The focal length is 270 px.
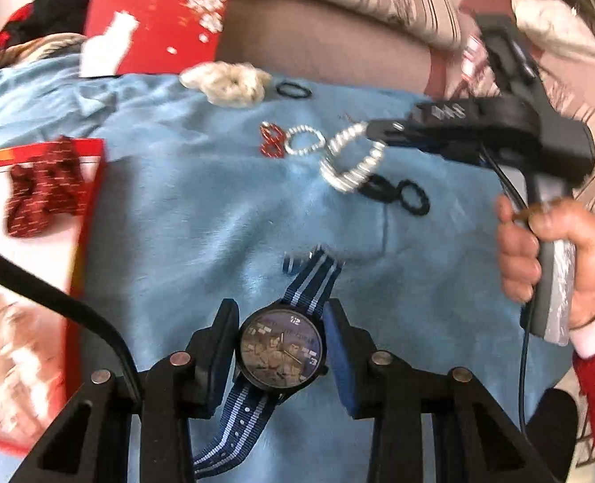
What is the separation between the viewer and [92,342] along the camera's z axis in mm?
130

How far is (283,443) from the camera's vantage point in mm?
135

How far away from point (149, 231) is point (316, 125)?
25.9 cm

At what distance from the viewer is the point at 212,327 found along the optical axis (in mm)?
96

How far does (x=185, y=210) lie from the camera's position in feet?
0.69

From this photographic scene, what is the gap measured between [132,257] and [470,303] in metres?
0.33

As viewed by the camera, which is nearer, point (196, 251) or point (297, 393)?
point (297, 393)

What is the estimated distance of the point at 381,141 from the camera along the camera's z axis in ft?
0.69

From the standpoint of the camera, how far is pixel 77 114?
0.23 meters

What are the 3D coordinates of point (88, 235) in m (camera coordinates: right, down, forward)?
(-0.159, -0.004, 0.164)

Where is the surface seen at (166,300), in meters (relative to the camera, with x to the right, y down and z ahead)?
(-0.088, 0.041, 0.166)

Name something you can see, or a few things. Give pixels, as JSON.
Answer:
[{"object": "pearl bracelet", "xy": [351, 161]}]

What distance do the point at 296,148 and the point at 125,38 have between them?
1.107 feet

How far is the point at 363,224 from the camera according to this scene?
10.70 inches

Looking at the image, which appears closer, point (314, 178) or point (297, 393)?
point (297, 393)

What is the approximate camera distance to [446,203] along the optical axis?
347mm

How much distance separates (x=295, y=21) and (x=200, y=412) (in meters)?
0.60

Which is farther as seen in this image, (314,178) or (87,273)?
(314,178)
